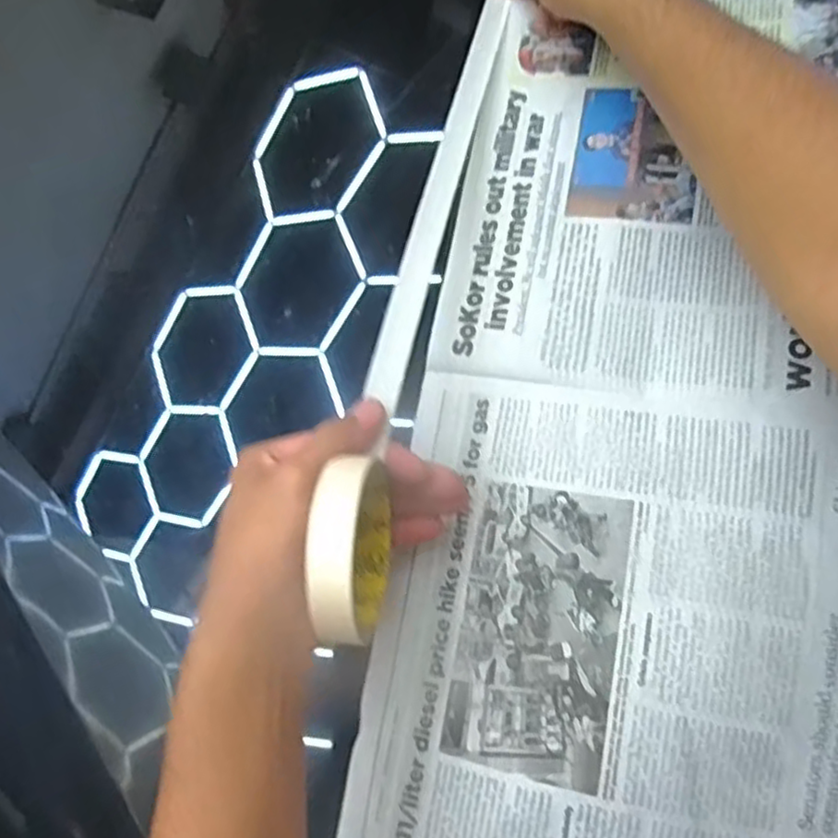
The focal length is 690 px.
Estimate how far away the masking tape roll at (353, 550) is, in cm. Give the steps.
Endpoints: (348, 456), (348, 646)
Actual size ≈ 9.0 cm
Apparent size = 646 - 456 = 190 px
Depth = focal length · actual size / apparent size = 690 · 9.0 / 190 = 32.7 cm
